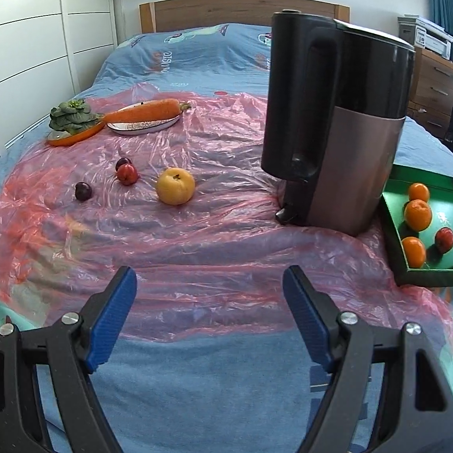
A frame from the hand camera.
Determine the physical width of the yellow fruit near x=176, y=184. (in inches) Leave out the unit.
2.0
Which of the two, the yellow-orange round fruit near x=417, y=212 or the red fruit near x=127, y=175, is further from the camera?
red fruit
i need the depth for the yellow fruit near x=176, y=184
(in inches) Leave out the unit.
12.3
